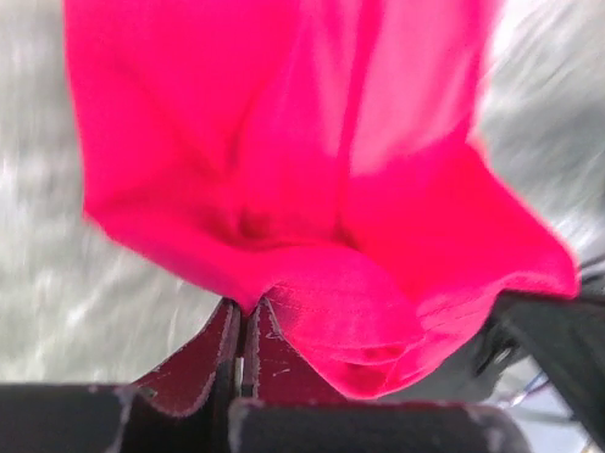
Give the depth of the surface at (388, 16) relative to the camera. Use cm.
approximately 24.3 centimeters

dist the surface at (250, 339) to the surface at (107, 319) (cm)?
approximately 14.8 centimeters

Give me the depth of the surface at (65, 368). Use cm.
approximately 22.2 centimeters

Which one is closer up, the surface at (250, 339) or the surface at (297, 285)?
the surface at (250, 339)

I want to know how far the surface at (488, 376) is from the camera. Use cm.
approximately 47.6 centimeters

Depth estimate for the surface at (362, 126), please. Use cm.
approximately 25.5 centimeters

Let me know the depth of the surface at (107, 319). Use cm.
approximately 22.4 centimeters

